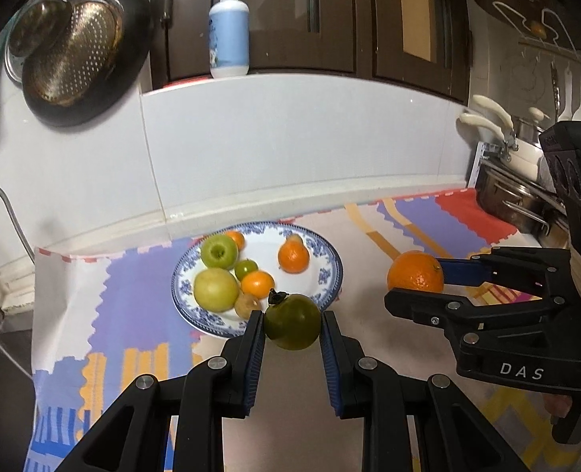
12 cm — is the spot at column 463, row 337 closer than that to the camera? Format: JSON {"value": true}
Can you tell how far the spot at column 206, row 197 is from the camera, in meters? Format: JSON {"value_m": 0.371}
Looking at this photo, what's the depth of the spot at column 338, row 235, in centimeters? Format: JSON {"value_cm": 38.5}
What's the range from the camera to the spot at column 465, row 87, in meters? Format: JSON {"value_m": 0.459}
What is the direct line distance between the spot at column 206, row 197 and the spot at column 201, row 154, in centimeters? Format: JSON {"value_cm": 7.1}
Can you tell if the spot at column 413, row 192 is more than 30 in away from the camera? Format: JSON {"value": false}
